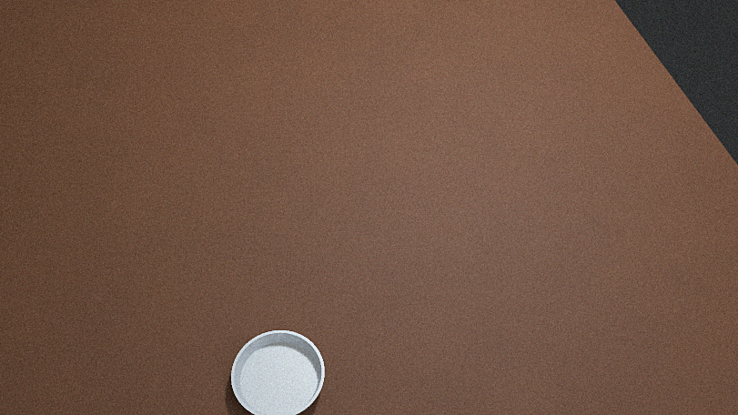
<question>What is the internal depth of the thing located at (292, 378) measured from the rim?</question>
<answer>0.9 centimetres</answer>
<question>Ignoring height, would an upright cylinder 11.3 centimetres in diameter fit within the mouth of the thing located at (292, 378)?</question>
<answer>no</answer>
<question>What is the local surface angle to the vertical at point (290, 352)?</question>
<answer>90 deg</answer>
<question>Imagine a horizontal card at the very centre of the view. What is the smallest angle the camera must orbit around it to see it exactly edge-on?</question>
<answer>59 deg</answer>
